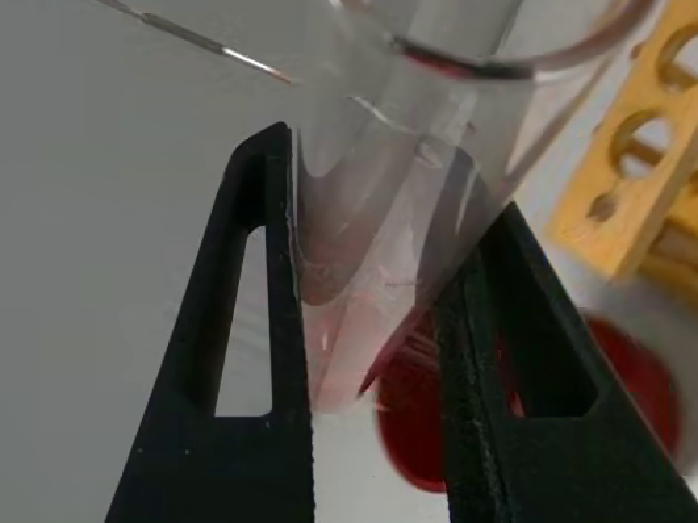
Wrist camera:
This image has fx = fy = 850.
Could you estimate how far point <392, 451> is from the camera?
Relative to the camera, point <392, 451> sits at a depth of 12.9in.
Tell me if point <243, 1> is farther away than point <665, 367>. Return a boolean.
True
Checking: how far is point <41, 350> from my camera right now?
The depth of point <41, 350> is 17.8in.
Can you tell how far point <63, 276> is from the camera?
From the lens, point <63, 276> is about 17.3in away.
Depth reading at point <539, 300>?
The distance from the camera to point <539, 300> comes out to 3.9in.
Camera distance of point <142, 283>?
From where the picture was taken, point <142, 283> is about 18.1in away.
